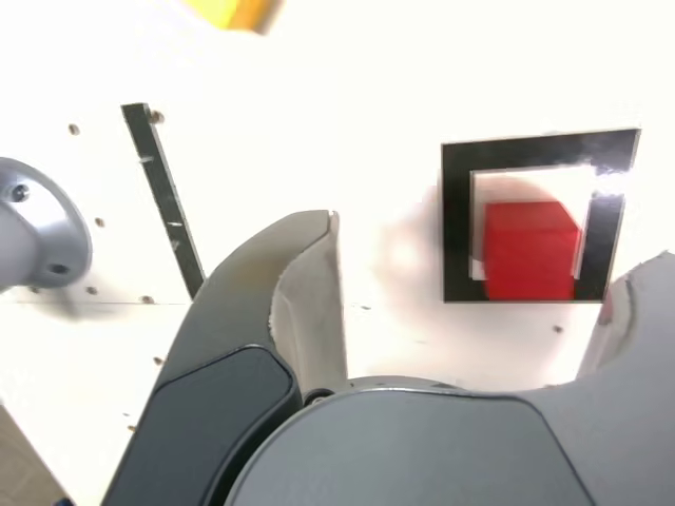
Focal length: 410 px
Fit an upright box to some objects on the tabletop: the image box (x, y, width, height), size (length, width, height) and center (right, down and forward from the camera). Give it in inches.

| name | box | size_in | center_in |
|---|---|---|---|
| red cube | [483, 201, 98, 100] | [1.7, 1.5, 1.7] | [4.0, -0.2, 8.8] |

